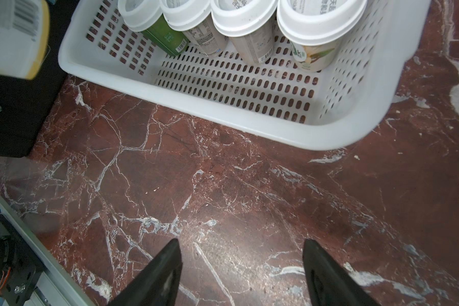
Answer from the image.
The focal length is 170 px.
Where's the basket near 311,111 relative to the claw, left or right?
Right, as far as I can tell.
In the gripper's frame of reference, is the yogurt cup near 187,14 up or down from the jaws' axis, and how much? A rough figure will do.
Move the gripper 13 cm up.
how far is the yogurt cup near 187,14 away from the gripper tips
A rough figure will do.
roughly 22 cm
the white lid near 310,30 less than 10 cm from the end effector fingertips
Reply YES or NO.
NO
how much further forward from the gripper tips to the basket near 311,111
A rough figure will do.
Something like 14 cm.
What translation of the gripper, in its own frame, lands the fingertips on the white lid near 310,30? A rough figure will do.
It's 6 cm right, 11 cm up and 11 cm forward.
